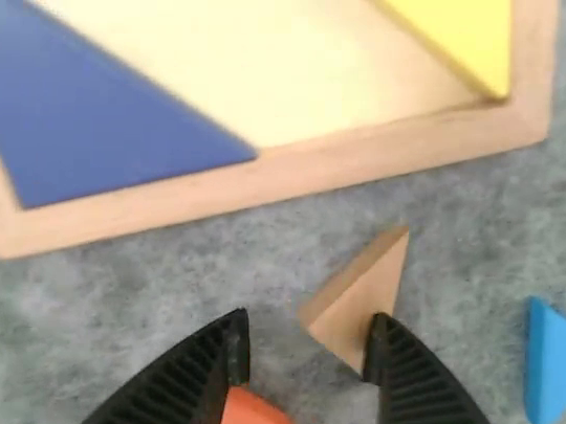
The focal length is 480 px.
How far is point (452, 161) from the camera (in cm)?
10.8
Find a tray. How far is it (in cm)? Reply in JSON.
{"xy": [255, 183], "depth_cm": 10.4}
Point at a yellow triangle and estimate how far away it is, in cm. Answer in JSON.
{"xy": [453, 31], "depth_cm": 9.3}
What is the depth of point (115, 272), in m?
0.117
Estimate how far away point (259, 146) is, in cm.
10.3
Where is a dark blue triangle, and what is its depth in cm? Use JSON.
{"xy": [77, 105], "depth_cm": 9.2}
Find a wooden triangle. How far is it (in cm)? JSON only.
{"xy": [358, 298], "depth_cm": 11.9}
